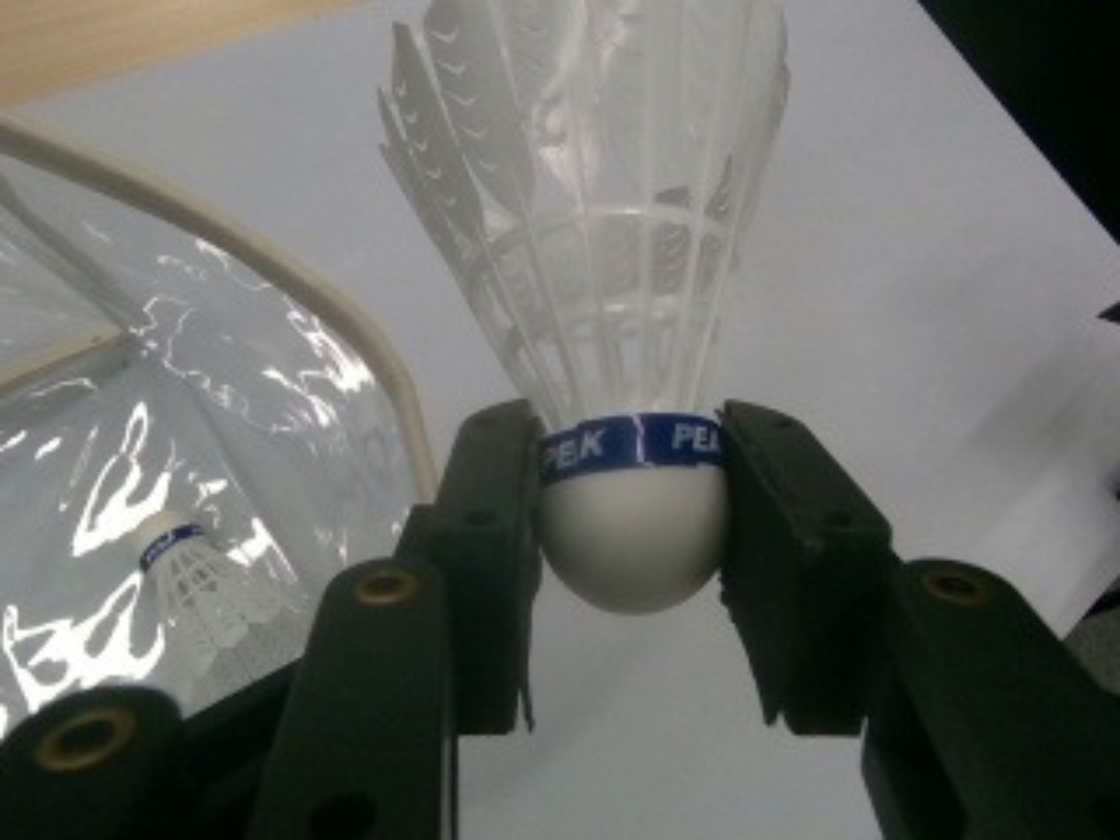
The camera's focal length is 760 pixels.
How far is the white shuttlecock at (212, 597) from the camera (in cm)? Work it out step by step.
Actual size ≈ 4.3 cm
Endpoints: (163, 615), (269, 577)
Size in pixels = √((269 - 163)² + (615 - 577)²) = 113 px
Depth = focal length × actual size / size in pixels = 760 × 4.3 / 113 = 28.9 cm
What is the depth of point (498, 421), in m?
0.097
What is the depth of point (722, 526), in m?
0.088
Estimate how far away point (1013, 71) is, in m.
0.547
